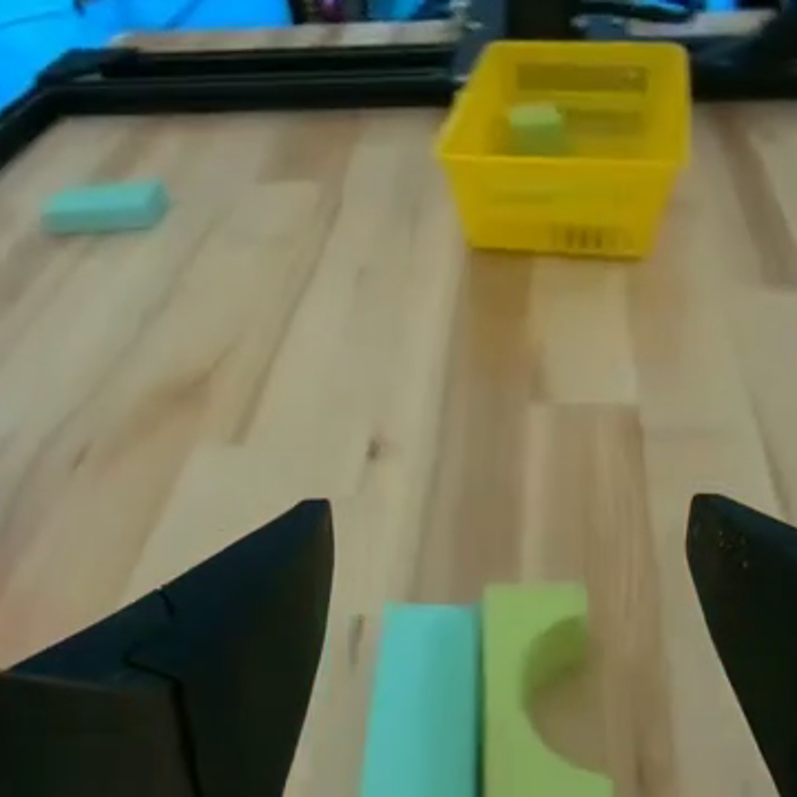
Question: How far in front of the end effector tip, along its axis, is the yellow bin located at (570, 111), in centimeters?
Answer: 38.0 cm.

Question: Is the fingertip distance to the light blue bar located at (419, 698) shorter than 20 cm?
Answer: Yes.

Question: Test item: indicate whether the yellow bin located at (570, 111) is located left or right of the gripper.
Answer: Right.

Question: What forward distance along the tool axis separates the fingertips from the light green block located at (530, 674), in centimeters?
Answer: 5.4 cm.

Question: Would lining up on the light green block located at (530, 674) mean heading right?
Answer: Yes.

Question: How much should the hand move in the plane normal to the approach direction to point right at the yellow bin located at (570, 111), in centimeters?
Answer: 6.7 cm to the right and 7.6 cm up.

